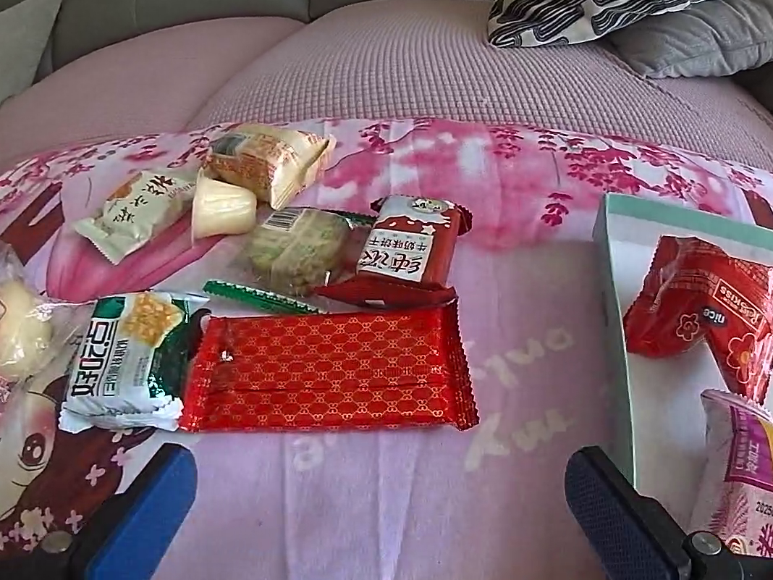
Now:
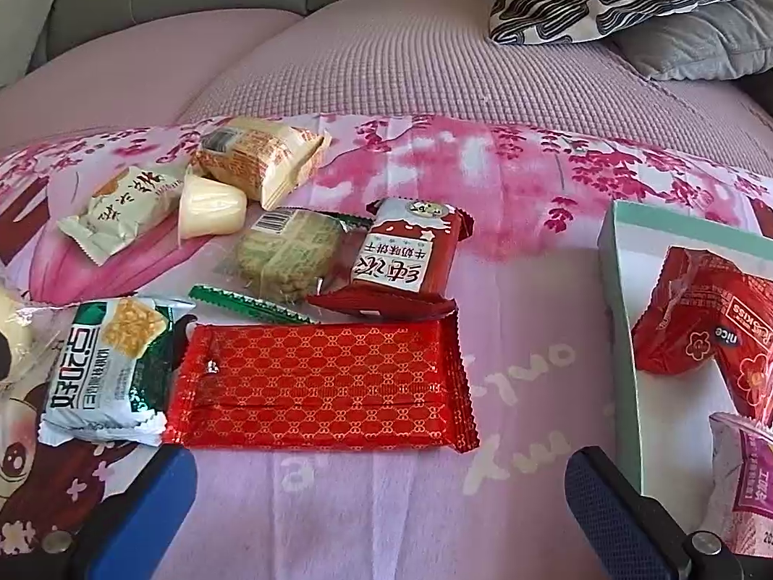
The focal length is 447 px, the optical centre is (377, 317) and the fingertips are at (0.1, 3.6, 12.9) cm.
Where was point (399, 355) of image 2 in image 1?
[402, 340]
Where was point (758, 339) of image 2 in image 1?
[746, 319]
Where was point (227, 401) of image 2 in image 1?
[241, 386]
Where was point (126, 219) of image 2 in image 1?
[140, 220]
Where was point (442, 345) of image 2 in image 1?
[443, 331]
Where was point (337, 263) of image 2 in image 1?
[344, 258]
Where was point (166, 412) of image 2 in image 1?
[183, 398]
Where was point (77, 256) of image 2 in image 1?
[93, 256]
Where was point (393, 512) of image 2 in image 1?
[398, 487]
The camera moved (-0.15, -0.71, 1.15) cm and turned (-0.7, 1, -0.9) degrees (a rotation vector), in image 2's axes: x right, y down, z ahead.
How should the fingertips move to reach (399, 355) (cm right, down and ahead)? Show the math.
Match in image 1: (402, 340)
Lens distortion: small
Corrected for the turn = (402, 340) rotated by (0.7, -1, 0.9) degrees = (394, 335)
Disparity in y = 335 - 355 = -20 px
Pixels from centre = 335 - 317 = 18 px
Depth = (focal length · move down - pixels from centre · move ahead) / disparity = (447 · (-0.71) - 18 · 1.15) / (-20) = (-317.37 - 20.7) / (-20) = -338.07 / (-20) = 16.9 cm
Right of the camera = (x - centre x) · depth / focal length = (399 - 377) · 16.9 / 447 = 0.8 cm
Down from the camera = (y - centre y) · depth / focal length = (355 - 317) · 16.9 / 447 = 1.4 cm
Offset = (right, down, depth) - fingertips = (0.8, 1.4, 16.9) - (0.1, 3.6, 12.9) = (0.7, -2.2, 4.0) cm
Between the fingers? no
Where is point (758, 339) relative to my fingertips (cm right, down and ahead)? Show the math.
Match in image 1: (746, 319)
Lens distortion: too large to triangulate
Estimated depth ≈ 12.7 cm
Right of the camera ≈ 14.9 cm
Down from the camera ≈ 0.8 cm
Offset = (right, down, depth) - fingertips = (14.9, 0.8, 12.7) - (0.1, 3.6, 12.9) = (14.8, -2.8, -0.2) cm
Between the fingers? no
